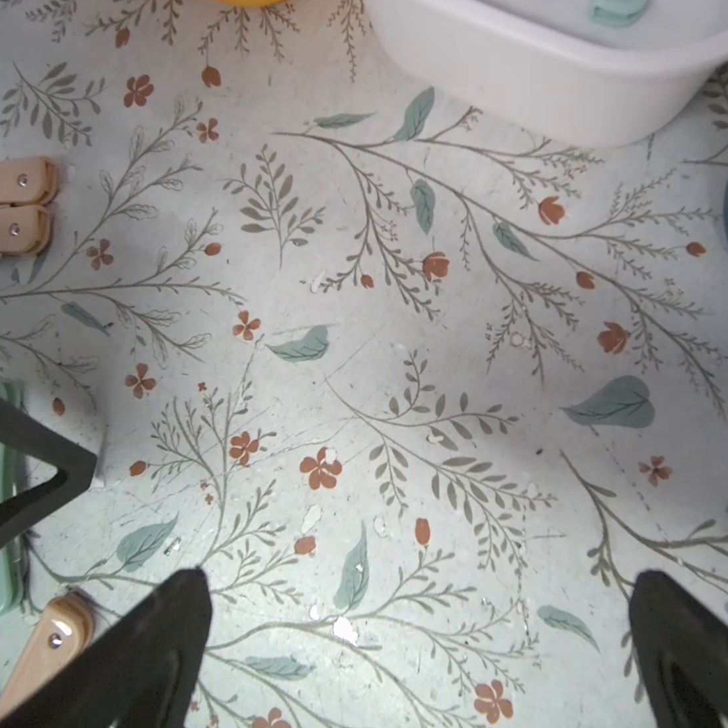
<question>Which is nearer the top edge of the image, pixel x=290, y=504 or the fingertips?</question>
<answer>pixel x=290, y=504</answer>
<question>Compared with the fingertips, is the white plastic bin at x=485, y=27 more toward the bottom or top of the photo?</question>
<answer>top</answer>
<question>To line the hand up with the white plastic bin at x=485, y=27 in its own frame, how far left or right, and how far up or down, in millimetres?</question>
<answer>right: 18, then up: 108</answer>
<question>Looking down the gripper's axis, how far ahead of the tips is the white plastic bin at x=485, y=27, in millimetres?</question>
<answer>95</answer>
